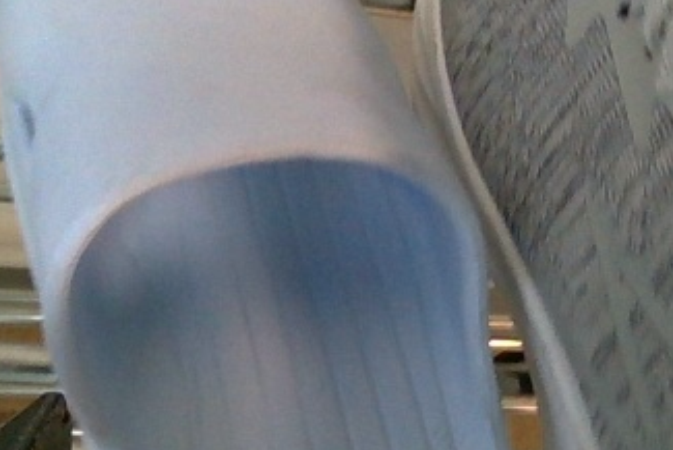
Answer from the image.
<question>Give the straight-line distance between the pale blue slide at (241, 291) and the tool tip. I need it in inches. No need to be exact.</question>
<answer>Approximately 3 inches.</answer>
